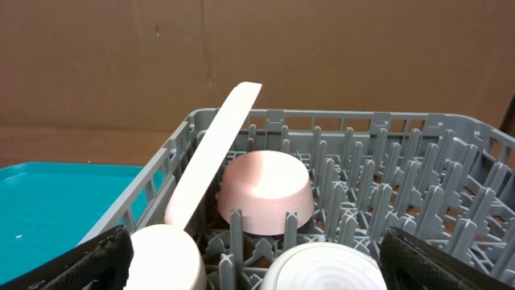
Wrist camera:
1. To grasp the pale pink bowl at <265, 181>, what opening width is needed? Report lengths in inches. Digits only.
3.9
